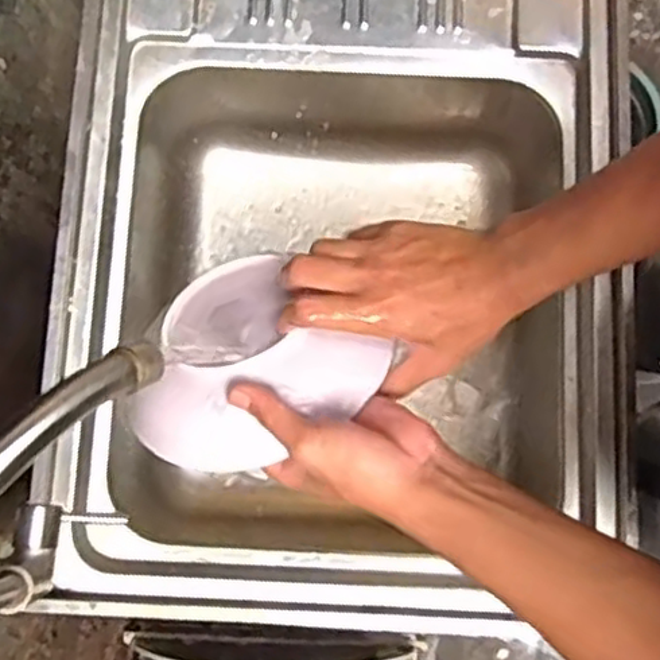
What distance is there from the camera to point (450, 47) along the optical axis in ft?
2.44

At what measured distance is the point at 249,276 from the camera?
0.60 m

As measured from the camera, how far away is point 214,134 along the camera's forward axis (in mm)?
870

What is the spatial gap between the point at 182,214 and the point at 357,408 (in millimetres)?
417

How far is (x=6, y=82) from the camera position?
687 mm

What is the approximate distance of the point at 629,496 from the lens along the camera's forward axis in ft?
2.23

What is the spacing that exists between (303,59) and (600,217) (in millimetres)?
377

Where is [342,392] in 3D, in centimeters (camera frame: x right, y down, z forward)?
(0.8, 3.9, 54.1)

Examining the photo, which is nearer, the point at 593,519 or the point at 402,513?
the point at 402,513

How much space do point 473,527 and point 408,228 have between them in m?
0.18

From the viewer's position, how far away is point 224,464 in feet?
1.77

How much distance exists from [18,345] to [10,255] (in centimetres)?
8.4

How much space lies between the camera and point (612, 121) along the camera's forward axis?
2.344 ft

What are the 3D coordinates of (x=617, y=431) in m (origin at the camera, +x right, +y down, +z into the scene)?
(0.234, 0.081, 0.690)

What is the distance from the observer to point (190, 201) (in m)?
0.88

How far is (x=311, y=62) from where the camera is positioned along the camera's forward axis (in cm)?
74.8

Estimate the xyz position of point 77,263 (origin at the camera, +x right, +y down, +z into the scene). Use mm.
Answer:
(-211, -57, 704)

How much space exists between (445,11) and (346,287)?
1.174 feet

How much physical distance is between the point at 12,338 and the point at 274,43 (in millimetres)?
346
